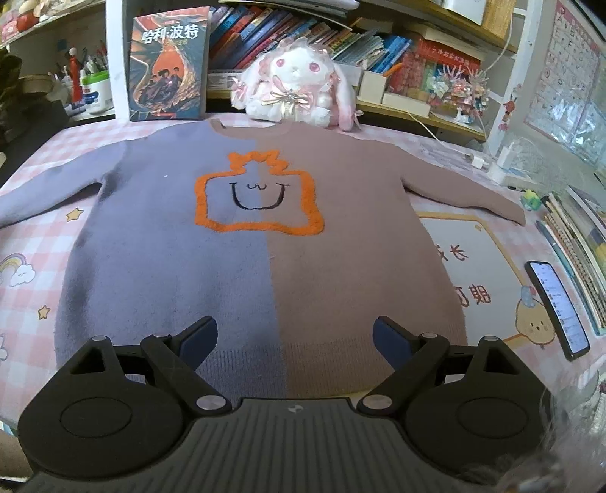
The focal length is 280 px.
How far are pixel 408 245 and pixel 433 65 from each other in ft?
1.84

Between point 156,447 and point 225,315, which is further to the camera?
point 225,315

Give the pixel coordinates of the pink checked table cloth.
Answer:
(34, 242)

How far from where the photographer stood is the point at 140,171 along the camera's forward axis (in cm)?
32.3

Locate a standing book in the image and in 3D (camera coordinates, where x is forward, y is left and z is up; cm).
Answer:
(168, 64), at (40.8, 23.5, 35.5)

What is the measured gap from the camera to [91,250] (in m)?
0.23

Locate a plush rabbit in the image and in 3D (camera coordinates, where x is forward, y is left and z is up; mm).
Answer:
[295, 90], at (442, -5, 285)

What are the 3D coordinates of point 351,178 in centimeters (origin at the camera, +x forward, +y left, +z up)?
(36.4, -7.8, 9.9)

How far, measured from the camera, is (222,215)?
0.928 feet

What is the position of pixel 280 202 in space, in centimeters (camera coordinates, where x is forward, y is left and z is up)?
(30.9, 1.3, 5.5)

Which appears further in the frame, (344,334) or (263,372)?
(344,334)

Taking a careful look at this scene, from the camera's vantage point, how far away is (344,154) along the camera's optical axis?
411 millimetres

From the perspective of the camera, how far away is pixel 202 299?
0.689 ft

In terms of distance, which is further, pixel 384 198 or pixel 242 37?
pixel 242 37

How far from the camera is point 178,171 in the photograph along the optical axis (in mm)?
333

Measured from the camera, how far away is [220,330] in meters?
0.20

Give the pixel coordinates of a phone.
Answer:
(557,307)

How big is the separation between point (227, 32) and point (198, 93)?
0.18 m

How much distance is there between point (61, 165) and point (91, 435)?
0.49 m

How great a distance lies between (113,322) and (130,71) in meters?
0.51

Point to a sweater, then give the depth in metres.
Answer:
[212, 265], 0.233 metres

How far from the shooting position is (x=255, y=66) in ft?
1.45
